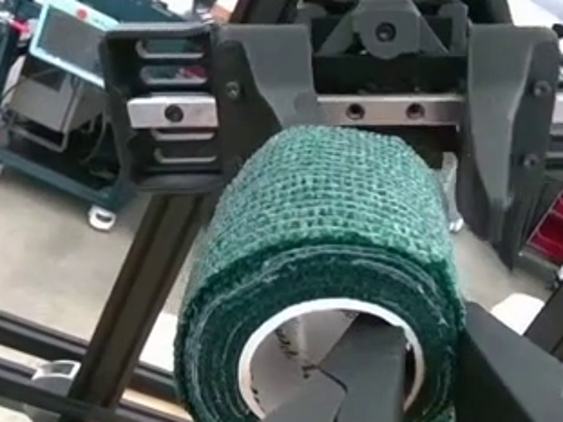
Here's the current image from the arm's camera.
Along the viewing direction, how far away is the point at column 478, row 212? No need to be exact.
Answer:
Roughly 13 centimetres
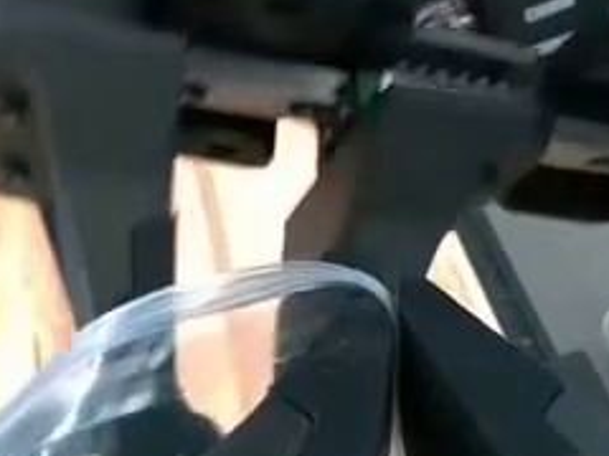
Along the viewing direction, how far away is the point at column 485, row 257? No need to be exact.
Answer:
Roughly 47 centimetres
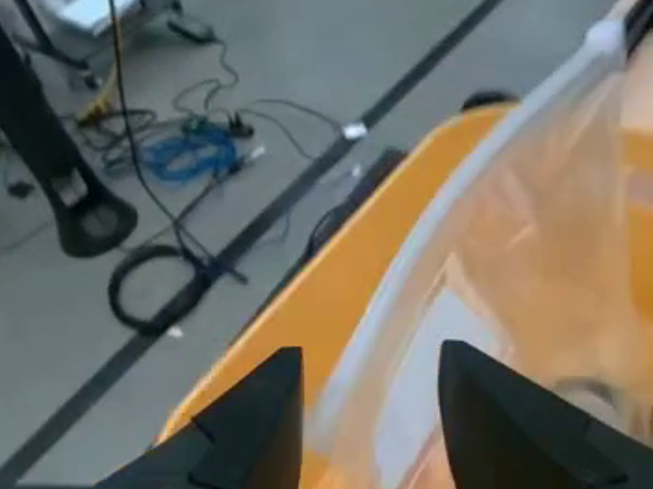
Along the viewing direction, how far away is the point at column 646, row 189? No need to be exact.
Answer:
Roughly 31 centimetres
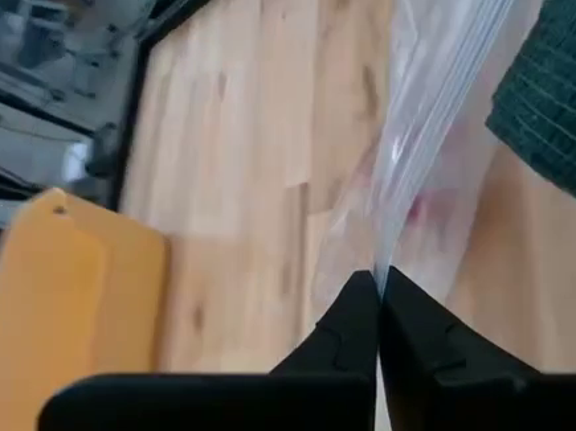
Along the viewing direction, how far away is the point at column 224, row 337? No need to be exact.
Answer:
Roughly 40 centimetres
